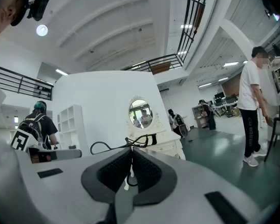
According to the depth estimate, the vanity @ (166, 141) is 3.2 feet from the camera.
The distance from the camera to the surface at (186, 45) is 7.7 feet.
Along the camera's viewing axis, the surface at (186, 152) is 5.6 feet out.
